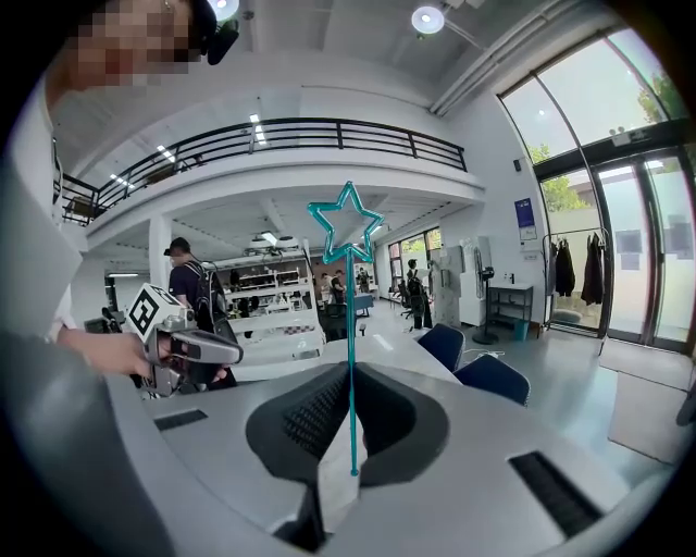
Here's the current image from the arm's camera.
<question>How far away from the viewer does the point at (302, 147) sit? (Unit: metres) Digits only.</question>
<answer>2.016</answer>
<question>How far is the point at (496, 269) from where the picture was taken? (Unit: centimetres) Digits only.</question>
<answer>262.1</answer>
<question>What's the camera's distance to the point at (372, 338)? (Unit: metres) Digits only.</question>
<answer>1.296</answer>
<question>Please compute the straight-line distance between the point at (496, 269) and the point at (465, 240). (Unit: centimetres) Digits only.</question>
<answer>84.6</answer>
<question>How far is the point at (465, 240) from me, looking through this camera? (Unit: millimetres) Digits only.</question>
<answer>3003</answer>
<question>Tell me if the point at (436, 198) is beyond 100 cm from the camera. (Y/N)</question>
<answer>Y</answer>
